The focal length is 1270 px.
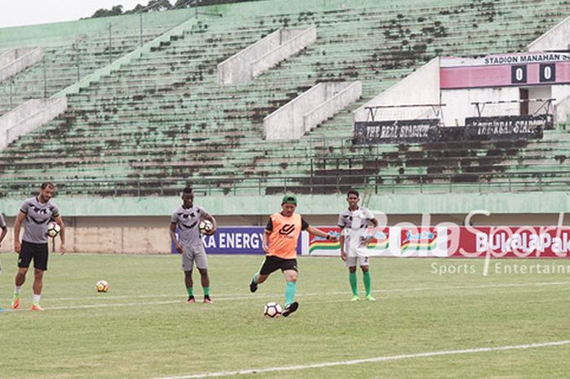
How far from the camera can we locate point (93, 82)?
215 feet

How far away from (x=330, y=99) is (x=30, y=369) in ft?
144

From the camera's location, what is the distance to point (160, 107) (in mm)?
60406

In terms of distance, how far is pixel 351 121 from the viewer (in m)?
54.9

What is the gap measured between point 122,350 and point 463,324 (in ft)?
17.0

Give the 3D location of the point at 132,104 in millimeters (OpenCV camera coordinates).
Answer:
(-7369, -4087, 61250)

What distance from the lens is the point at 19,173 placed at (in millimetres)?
57469

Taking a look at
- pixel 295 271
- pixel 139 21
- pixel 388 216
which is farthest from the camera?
pixel 139 21

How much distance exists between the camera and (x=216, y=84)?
61.7 m

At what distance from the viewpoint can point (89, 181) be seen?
53.5m

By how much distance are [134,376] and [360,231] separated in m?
11.5

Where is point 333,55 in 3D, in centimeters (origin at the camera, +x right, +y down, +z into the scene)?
(235, -647, 6147)

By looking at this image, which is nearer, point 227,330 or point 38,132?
point 227,330

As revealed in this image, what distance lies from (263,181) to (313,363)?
3761 centimetres

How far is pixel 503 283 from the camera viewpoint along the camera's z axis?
28.6m

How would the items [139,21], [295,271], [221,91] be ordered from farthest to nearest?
[139,21]
[221,91]
[295,271]

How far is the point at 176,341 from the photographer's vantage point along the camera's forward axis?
1573 centimetres

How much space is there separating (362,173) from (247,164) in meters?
5.50

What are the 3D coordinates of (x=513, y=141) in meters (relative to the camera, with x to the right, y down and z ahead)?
(8.86, -1.86, 49.25)

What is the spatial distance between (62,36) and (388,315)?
2389 inches

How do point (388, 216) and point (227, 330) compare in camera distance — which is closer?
point (227, 330)

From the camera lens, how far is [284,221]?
1956 cm
